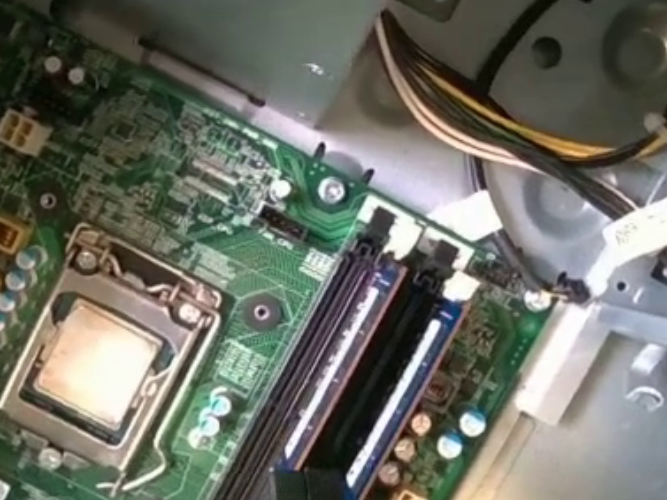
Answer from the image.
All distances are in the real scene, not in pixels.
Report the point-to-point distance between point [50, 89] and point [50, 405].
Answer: 0.099 metres
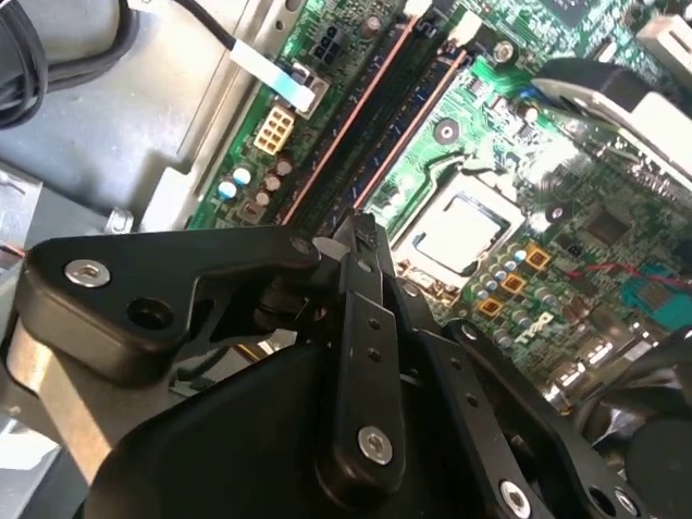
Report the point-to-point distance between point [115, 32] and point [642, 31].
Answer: 0.224 metres
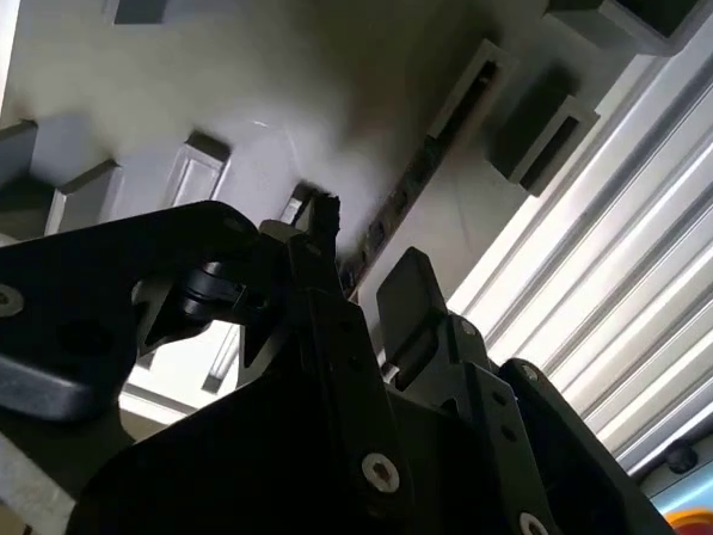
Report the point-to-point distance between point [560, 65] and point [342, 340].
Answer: 0.152 metres
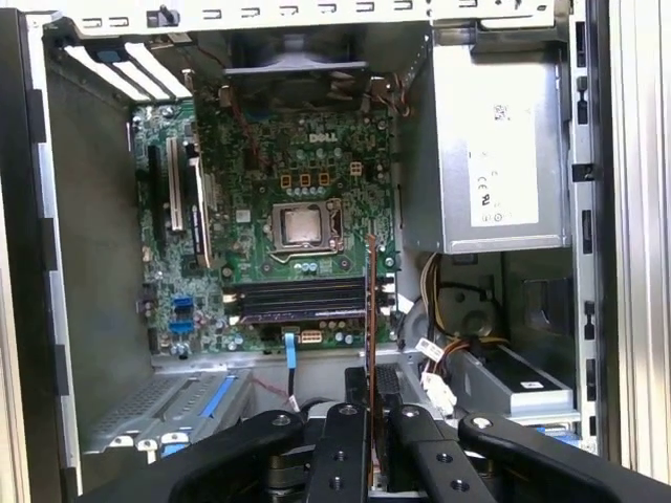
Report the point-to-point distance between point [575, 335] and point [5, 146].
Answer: 0.361 metres
